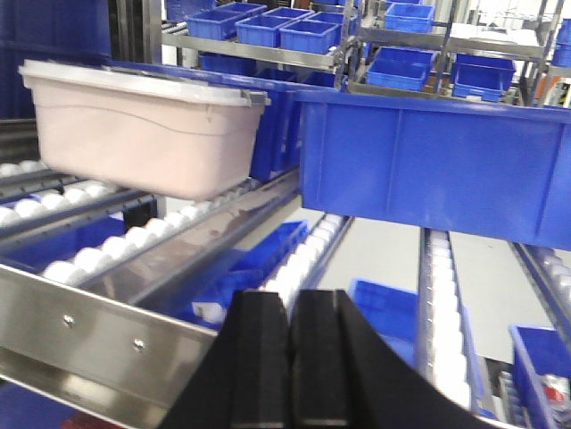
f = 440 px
Query: Is it the case that point x=87, y=105 is closer to the camera than point x=289, y=188?
Result: Yes.
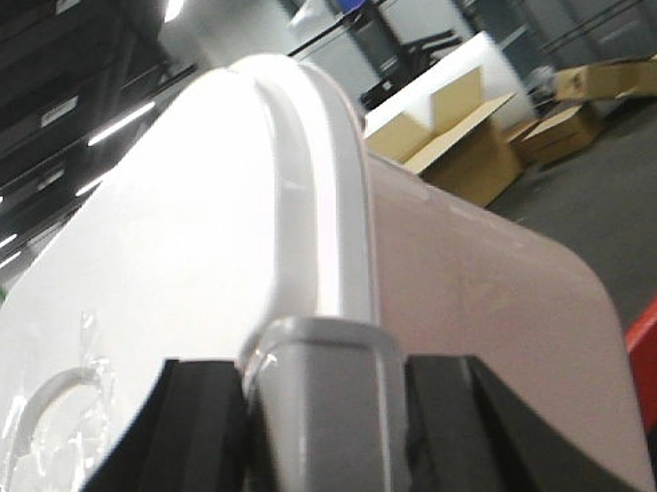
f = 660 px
Query: Is it the case that point x=50, y=322 is closer to the camera than point x=339, y=123?
Result: No.
